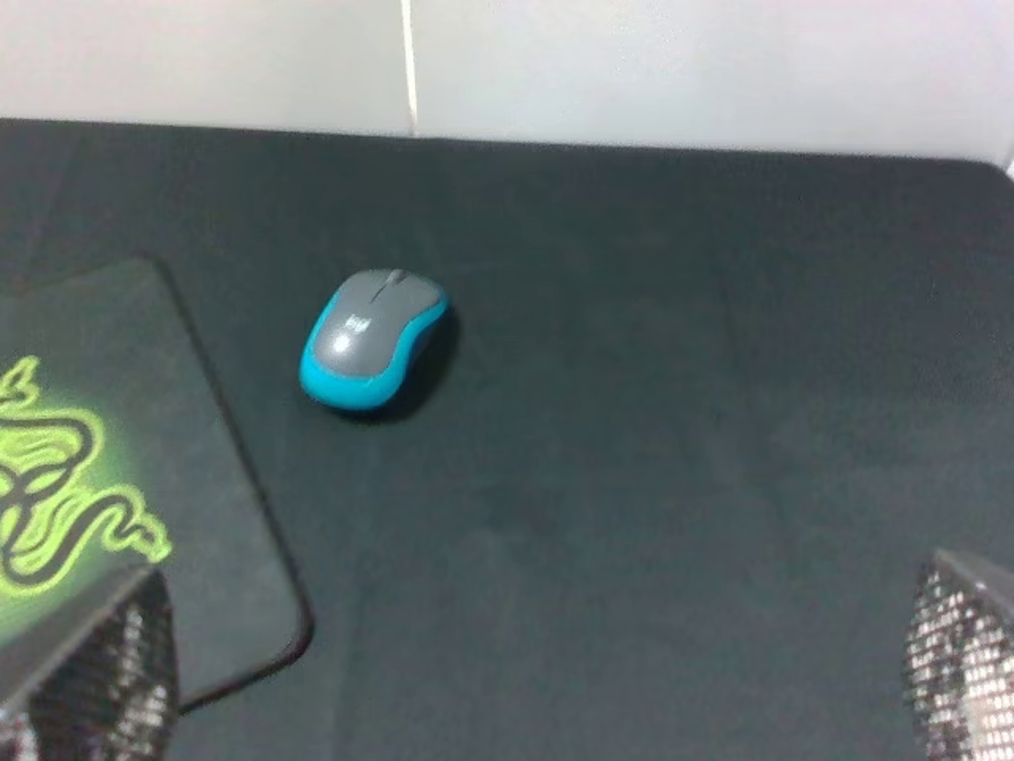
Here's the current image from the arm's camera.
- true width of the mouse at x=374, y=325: 5.4 cm.
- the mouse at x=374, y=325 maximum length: 8.7 cm.
